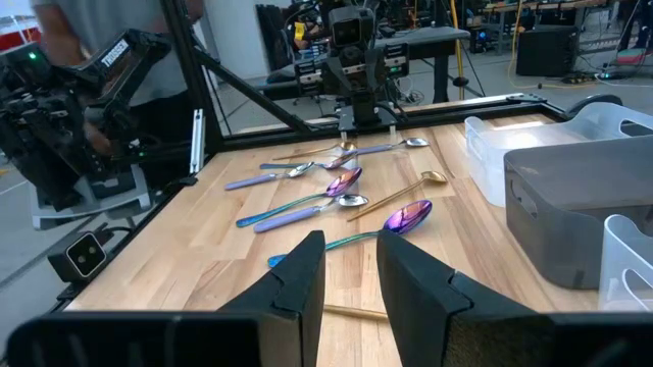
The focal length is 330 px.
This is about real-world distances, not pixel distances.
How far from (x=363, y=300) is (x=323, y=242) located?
0.789ft

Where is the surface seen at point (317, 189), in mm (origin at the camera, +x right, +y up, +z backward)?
(-10, -7, -539)

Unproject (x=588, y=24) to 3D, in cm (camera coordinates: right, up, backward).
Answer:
(330.0, 199.5, -410.1)

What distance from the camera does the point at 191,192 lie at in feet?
1.988

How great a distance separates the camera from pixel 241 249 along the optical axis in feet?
1.382

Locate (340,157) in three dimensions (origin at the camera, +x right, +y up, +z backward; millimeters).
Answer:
(30, 50, -614)

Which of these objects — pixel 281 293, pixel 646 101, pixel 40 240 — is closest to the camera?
pixel 281 293

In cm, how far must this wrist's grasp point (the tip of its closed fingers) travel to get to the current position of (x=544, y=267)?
27.3

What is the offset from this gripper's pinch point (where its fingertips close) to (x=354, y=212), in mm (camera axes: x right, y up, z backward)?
(31, -20, -348)

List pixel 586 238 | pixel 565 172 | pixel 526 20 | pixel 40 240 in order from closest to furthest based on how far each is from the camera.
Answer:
pixel 586 238, pixel 565 172, pixel 40 240, pixel 526 20

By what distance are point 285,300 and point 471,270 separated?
31.3cm

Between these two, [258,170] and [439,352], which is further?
[258,170]

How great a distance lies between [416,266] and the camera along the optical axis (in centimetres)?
7.9

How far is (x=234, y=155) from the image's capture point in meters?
0.754

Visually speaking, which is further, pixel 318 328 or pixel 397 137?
pixel 397 137

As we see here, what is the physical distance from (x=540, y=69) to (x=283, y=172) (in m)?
4.615

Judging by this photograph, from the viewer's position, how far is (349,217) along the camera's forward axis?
0.448 metres

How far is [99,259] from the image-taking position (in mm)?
420

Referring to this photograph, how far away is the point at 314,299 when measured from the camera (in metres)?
0.074

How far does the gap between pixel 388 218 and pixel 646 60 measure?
486.5cm

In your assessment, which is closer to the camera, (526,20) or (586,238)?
(586,238)

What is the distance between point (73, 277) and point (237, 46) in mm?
5262

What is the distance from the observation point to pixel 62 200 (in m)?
1.344

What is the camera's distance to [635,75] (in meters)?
3.503

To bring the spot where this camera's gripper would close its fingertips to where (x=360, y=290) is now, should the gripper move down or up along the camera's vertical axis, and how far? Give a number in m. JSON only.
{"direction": "down", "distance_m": 0.085}

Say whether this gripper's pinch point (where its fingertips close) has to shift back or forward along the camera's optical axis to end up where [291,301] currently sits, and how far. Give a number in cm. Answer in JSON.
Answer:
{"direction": "back", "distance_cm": 4.8}

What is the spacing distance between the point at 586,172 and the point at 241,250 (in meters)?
0.412
